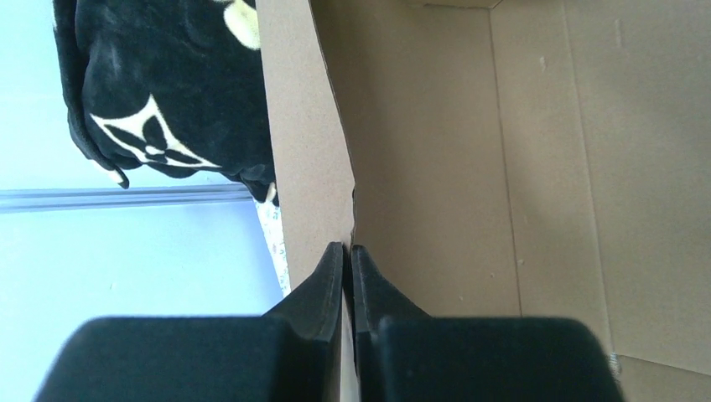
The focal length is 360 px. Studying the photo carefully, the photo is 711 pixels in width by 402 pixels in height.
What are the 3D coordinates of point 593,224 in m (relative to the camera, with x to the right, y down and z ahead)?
(0.146, 0.012, 0.221)

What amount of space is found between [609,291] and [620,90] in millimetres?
118

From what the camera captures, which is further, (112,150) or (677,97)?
(112,150)

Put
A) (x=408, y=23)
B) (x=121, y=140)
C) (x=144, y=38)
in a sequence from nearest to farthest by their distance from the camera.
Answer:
(x=408, y=23) < (x=144, y=38) < (x=121, y=140)

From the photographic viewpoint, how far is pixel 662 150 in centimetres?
19.0

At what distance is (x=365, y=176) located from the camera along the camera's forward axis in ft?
0.728

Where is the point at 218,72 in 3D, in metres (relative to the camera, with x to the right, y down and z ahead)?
(-0.154, -0.147, 0.397)

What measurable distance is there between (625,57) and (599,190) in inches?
3.00

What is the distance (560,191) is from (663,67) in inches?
3.33

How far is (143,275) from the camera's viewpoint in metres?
0.657

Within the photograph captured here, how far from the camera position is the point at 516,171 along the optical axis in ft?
0.854

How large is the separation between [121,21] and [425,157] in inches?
14.13

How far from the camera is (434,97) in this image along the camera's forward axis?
24.9 cm

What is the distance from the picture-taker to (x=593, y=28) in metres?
0.213

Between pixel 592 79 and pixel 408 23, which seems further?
pixel 408 23

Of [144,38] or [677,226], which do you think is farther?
[144,38]

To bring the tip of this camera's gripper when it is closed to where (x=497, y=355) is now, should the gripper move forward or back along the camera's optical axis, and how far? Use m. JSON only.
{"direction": "back", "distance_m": 0.117}

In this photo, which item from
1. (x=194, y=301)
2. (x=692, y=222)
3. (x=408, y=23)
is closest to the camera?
(x=692, y=222)

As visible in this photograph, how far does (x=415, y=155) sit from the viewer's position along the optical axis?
237 millimetres

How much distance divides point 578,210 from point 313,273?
195 mm

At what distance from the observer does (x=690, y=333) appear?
18.5cm

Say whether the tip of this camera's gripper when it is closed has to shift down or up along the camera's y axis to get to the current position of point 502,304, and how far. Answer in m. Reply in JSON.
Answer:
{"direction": "down", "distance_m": 0.049}

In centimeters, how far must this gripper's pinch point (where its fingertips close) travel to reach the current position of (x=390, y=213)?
7.9

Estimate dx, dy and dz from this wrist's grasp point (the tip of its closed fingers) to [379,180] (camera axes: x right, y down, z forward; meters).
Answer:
(0.016, -0.034, 0.076)

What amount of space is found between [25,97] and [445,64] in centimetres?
62.0

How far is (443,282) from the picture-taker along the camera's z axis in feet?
0.753

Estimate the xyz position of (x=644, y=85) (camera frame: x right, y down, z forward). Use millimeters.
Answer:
(157, -66, 195)
